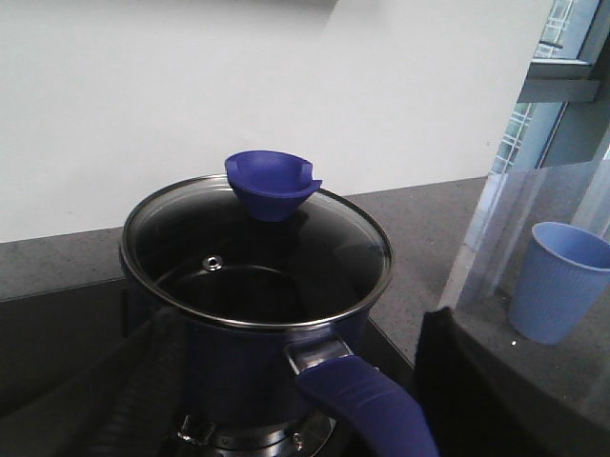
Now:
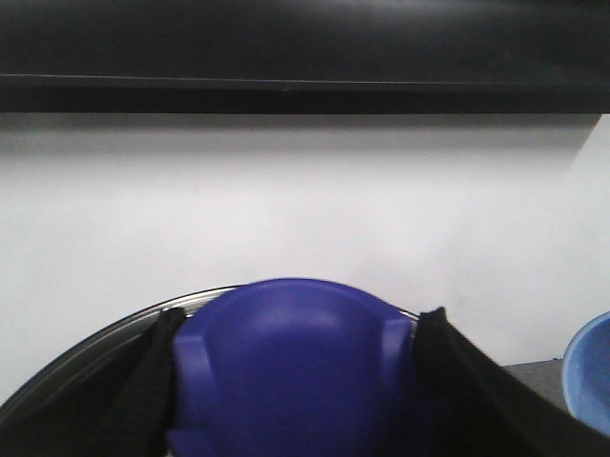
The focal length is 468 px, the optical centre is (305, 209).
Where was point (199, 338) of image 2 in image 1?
moved
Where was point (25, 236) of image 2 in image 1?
out of view
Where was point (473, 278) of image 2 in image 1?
[252, 120]
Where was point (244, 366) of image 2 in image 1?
moved
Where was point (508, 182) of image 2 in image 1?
[275, 30]
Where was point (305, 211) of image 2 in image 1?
[82, 39]
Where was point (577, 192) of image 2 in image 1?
[331, 46]
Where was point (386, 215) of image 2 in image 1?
[167, 51]
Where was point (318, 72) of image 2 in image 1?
out of view
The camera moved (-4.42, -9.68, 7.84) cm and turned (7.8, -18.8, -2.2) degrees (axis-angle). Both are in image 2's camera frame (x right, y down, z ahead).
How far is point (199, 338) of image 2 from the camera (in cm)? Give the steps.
Match in image 1: it moved, so can't triangulate
Estimated depth ≈ 9.8 cm
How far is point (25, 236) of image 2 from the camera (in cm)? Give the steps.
Match in image 1: out of view, so can't triangulate
Estimated depth ≈ 35.6 cm
